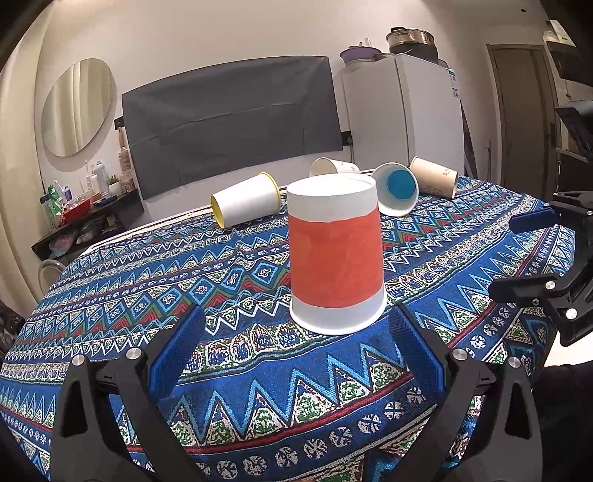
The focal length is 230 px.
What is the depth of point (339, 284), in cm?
12.7
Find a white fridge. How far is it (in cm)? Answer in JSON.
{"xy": [402, 101], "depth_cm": 78.2}
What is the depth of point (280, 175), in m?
1.198
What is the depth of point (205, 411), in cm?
9.5
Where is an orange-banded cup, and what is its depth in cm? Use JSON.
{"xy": [334, 223], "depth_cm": 11.4}
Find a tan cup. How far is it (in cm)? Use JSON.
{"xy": [437, 180], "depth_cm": 33.1}
